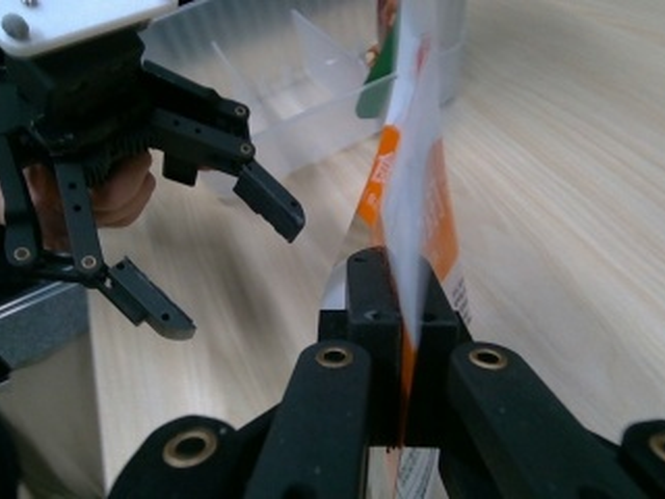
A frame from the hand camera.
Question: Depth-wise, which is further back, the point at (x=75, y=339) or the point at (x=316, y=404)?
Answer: The point at (x=75, y=339)

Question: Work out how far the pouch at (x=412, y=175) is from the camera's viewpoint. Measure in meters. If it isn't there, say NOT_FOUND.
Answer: About 0.086 meters

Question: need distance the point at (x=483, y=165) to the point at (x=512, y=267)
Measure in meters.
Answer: About 0.091 meters

